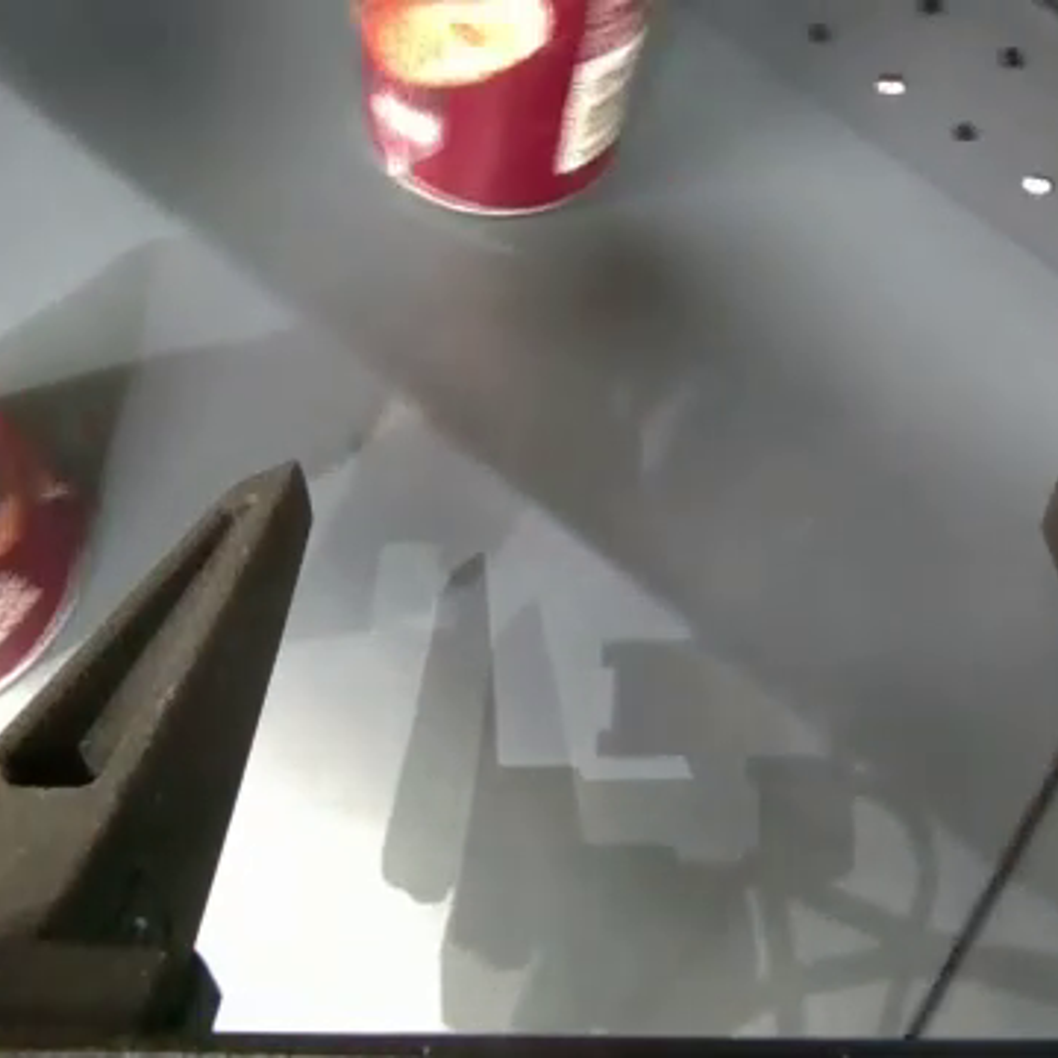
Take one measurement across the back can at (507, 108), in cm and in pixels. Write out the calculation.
Real span ≈ 6.6 cm
Edges: (365, 108), (624, 108)
Span in pixels = 624 - 365 = 259 px
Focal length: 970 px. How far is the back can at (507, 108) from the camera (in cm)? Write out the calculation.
Distance from the camera = focal length · real span / span in pixels = 970 · 6.6 / 259 = 24.7 cm
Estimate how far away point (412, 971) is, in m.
0.183
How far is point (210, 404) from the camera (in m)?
0.226
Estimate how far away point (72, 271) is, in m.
0.237
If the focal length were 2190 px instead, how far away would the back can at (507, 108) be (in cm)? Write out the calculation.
Distance from the camera = focal length · real span / span in pixels = 2190 · 6.6 / 259 = 55.8 cm
